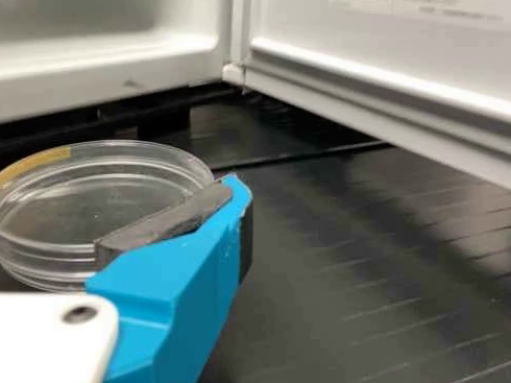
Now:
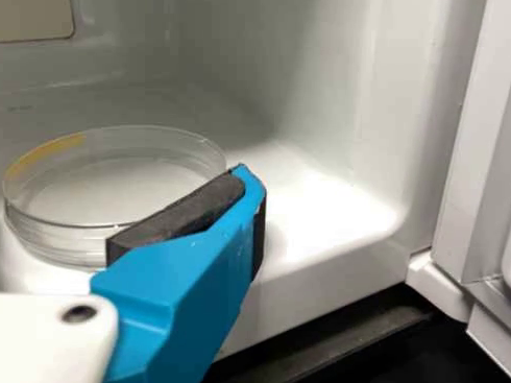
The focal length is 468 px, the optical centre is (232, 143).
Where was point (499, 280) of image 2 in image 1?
[251, 50]
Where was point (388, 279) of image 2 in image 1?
[213, 73]
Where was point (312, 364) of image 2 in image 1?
[183, 102]
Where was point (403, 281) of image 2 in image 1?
[221, 77]
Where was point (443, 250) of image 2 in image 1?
[234, 54]
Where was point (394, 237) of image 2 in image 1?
[214, 50]
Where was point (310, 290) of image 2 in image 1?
[180, 67]
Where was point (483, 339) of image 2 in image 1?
[253, 84]
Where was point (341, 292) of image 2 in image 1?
[193, 74]
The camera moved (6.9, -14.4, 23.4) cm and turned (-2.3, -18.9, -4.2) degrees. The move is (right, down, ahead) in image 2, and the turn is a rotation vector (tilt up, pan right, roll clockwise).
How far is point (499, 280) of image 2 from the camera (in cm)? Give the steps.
Same point in image 1: (251, 50)
Lens distortion: small
Corrected for the turn = (251, 50) rotated by (2.3, 18.9, 4.2) degrees = (423, 30)
Disparity in y = 30 - 280 = -250 px
Pixels from centre = 30 - 143 = -113 px
Depth = (focal length * move down - pixels from centre * move ahead) / disparity = (468 * (-14.4) - (-113) * 23.4) / (-250) = (-6739.2 - (-2644.2)) / (-250) = -4095 / (-250) = 16.4 cm
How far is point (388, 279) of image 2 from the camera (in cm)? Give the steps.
Same point in image 1: (213, 73)
Lens distortion: small
Corrected for the turn = (213, 73) rotated by (2.3, 18.9, 4.2) degrees = (378, 55)
Disparity in y = 55 - 279 = -224 px
Pixels from centre = 55 - 143 = -88 px
Depth = (focal length * move down - pixels from centre * move ahead) / disparity = (468 * (-14.4) - (-88) * 23.4) / (-224) = (-6739.2 - (-2059.2)) / (-224) = -4680 / (-224) = 20.9 cm
